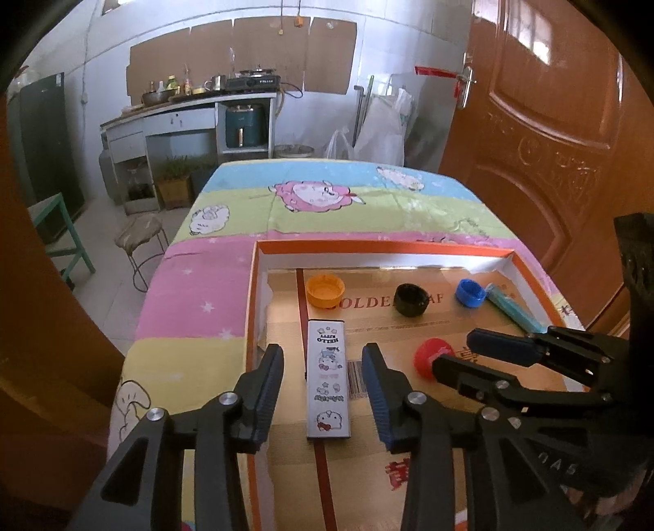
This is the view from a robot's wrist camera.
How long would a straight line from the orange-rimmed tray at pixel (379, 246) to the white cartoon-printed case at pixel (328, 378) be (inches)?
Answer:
5.1
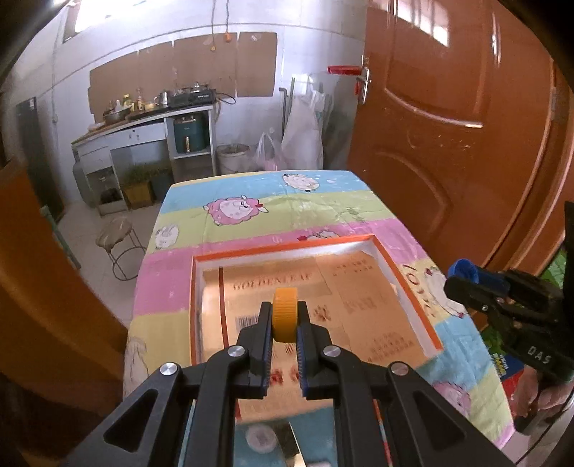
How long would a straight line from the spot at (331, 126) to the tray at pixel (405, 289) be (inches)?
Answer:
58.7
